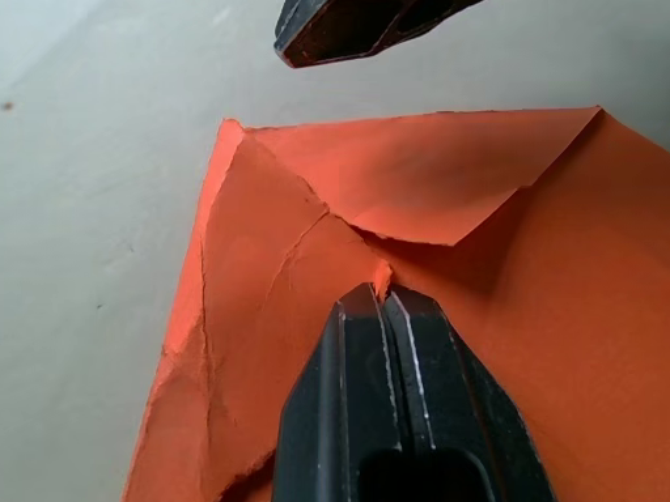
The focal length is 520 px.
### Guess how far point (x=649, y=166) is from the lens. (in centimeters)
around 12 cm

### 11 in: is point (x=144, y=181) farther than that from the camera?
nope

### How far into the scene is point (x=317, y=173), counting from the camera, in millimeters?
around 125 mm

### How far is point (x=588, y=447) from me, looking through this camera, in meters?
around 0.09 m

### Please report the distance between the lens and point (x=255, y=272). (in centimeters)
around 11 cm

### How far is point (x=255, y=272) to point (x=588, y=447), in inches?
around 3 in

